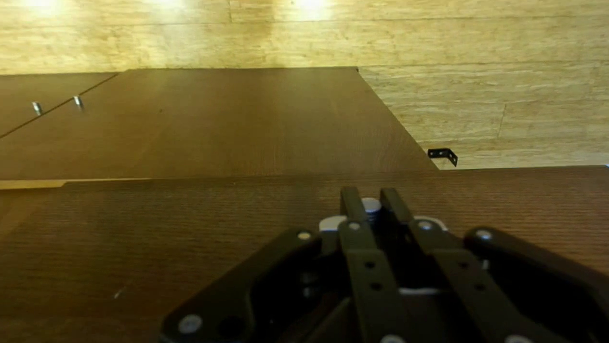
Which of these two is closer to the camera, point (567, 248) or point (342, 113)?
point (567, 248)

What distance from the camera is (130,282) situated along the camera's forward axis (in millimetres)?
321

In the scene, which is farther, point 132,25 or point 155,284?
point 132,25

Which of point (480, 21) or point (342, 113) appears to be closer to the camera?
point (342, 113)

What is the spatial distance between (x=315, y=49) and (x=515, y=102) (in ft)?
2.48

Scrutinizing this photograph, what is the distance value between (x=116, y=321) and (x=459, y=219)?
1.158 ft

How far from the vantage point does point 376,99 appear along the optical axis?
2.760ft

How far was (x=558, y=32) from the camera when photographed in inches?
45.89

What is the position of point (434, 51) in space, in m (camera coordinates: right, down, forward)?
(0.429, -0.397, 1.170)

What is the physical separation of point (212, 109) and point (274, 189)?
381 millimetres

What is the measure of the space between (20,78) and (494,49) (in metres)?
1.49

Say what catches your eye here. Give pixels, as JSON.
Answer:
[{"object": "knob", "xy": [372, 206]}]

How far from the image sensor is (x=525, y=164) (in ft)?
4.66

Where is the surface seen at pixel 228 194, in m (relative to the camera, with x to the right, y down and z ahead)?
(-0.098, 0.030, 0.454)

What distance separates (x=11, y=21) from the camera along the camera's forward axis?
3.458 feet

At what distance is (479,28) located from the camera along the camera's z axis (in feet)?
3.75

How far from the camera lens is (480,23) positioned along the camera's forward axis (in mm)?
1136

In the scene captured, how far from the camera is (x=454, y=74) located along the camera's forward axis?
1.21 m
